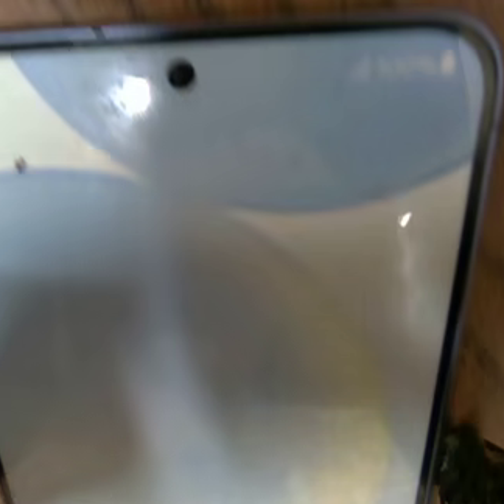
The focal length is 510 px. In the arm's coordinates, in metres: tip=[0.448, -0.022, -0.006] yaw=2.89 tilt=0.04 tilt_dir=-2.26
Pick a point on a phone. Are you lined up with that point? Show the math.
Phone: at (196, 280)
Going straight down, the gripper lands at: (206, 459)
Gap right in the image ≈ -0.002 m
Gap up in the image ≈ 0.041 m
Image right, in the arm's axes = (cos(yaw), sin(yaw)) = (cos(2.89), sin(2.89)) = (-0.969, 0.249)
Image up, in the arm's axes = (-sin(yaw), cos(yaw)) = (-0.249, -0.969)
Move = gap right × image right + gap up × image up = -0.002 × (-0.969, 0.249) + 0.041 × (-0.249, -0.969) = (-0.008, -0.040) m
Goal = tip + move = (0.448, -0.022) + (-0.008, -0.040) = (0.440, -0.062) m
Length of the move = √((-0.008)² + (-0.040)²) = 0.041 m
Lined up (within 0.02 m)? 0.041 ≥ 0.02, so no
